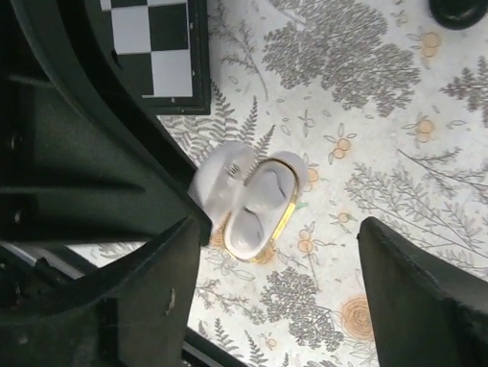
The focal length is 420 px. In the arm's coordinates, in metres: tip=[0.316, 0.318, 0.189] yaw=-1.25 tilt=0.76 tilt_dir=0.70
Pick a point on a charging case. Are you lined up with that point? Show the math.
Charging case: pixel (244, 190)
Going straight down, the gripper lands at: (360, 158)
Error right in the picture ~ -0.024 m
Error up in the picture ~ 0.006 m (measured parallel to the ground, though from here the point appears below the landing spot)
Picture right, in the arm's axes = (cos(yaw), sin(yaw)) = (cos(-1.25), sin(-1.25)) = (0.315, -0.949)
Picture up, in the arm's axes = (-sin(yaw), cos(yaw)) = (0.949, 0.315)
Move = error right * picture right + error up * picture up = -0.024 * (0.315, -0.949) + 0.006 * (0.949, 0.315) = (-0.002, 0.025) m
Target = tip + move = (0.316, 0.318) + (-0.002, 0.025) = (0.314, 0.343) m
Distance to move = sqrt((-0.002)**2 + 0.025**2) = 0.025 m
Lined up (within 0.02 m)? 0.025 >= 0.02, so no
